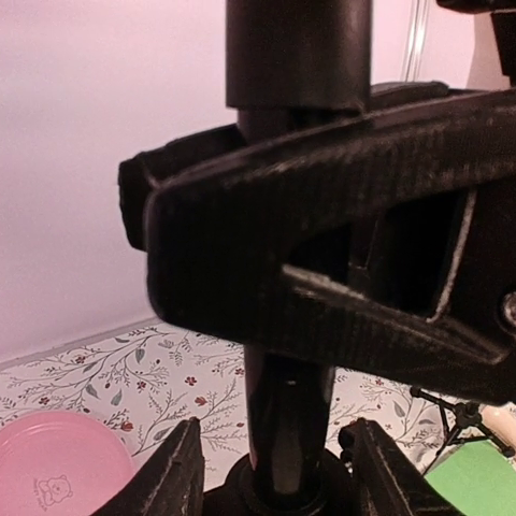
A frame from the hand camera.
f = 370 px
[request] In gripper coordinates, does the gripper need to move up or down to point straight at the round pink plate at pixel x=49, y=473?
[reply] down
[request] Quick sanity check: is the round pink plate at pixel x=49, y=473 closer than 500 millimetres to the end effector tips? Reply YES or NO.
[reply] YES
